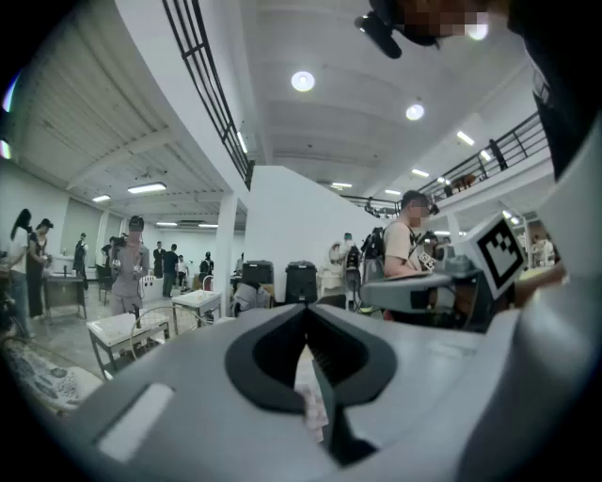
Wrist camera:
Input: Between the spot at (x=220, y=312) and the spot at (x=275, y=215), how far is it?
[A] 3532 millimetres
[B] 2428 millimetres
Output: B
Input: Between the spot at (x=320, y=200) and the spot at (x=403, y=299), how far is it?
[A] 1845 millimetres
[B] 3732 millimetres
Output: B
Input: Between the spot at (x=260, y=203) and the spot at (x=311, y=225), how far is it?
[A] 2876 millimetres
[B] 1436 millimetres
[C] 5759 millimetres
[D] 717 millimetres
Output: B
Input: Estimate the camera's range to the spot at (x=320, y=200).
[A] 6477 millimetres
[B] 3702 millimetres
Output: B
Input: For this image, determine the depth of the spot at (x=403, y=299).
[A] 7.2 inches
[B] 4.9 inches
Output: B
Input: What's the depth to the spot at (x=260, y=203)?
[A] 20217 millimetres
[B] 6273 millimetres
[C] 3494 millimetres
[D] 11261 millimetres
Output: C
